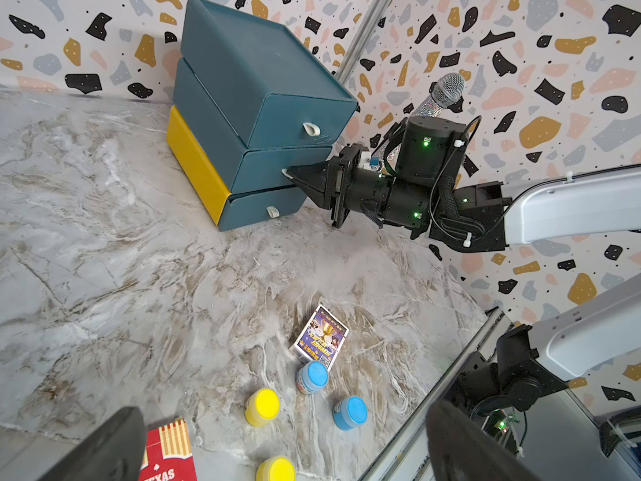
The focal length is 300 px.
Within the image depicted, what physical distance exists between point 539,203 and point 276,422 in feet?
1.231

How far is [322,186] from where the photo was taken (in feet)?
1.376

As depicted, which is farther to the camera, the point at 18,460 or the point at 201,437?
the point at 201,437

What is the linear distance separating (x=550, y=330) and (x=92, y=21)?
0.801 metres

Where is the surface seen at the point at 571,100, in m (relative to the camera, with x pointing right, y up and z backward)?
(0.467, 0.246, -0.630)

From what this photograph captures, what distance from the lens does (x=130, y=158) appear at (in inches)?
17.83

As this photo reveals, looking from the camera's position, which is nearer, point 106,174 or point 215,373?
point 215,373

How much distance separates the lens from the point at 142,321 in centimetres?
32.5

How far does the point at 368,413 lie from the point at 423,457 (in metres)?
0.093

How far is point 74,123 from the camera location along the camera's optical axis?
17.09 inches

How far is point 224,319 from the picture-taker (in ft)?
1.256

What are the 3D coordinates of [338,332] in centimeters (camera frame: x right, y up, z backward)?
(2.5, -13.1, -45.0)

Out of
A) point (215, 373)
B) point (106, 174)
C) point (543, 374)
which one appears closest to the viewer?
point (215, 373)

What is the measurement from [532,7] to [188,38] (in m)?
0.645

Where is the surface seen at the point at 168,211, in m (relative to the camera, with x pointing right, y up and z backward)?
(-0.237, 0.042, -0.434)

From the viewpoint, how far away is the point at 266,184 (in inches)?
17.56

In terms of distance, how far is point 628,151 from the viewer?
603mm

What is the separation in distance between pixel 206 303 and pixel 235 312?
41 mm

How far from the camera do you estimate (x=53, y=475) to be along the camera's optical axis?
0.058 m

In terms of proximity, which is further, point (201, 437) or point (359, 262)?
point (359, 262)

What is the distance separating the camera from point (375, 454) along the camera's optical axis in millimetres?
390

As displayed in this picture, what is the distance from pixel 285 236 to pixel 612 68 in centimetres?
63.1

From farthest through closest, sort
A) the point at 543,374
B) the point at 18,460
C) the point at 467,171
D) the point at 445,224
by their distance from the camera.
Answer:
the point at 467,171
the point at 543,374
the point at 445,224
the point at 18,460
